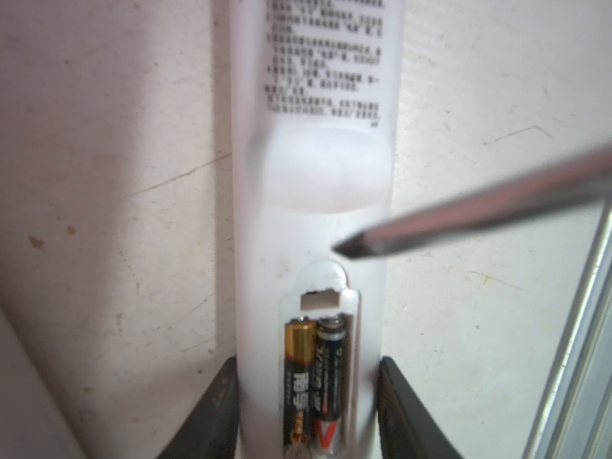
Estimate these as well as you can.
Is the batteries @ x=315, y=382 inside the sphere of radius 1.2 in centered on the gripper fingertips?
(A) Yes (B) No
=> (A)
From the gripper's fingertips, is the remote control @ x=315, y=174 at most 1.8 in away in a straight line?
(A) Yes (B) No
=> (B)
